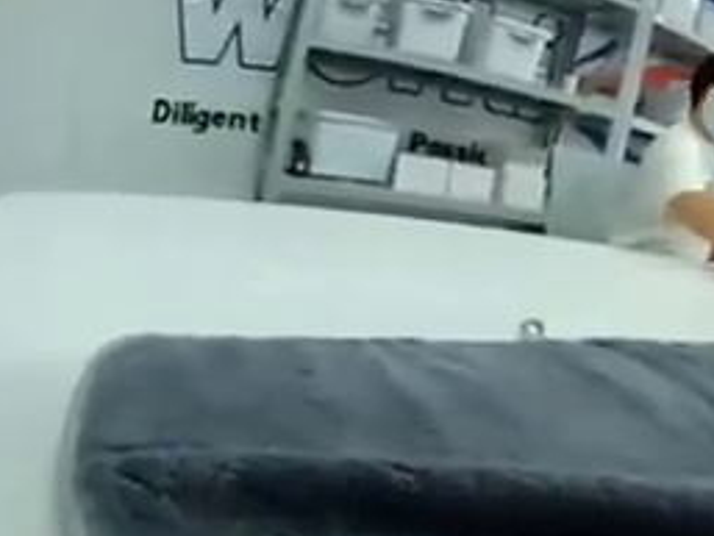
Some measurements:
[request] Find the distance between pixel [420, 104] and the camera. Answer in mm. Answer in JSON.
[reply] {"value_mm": 2979}
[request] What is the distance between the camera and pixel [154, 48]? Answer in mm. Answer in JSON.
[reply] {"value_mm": 2572}
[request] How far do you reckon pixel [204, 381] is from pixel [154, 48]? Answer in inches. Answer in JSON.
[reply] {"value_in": 104.9}
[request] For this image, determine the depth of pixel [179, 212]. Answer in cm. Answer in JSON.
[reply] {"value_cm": 96.8}
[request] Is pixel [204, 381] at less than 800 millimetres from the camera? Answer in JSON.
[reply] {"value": true}
